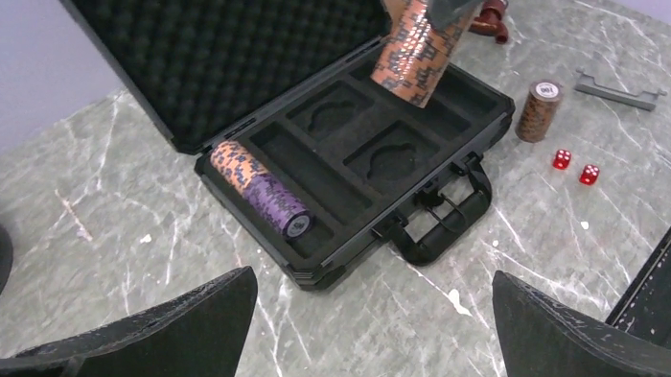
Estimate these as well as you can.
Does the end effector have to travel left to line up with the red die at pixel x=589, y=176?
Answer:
No.
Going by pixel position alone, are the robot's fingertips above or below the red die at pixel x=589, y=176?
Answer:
Below.
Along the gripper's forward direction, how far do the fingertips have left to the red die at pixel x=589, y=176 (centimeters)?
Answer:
27.9
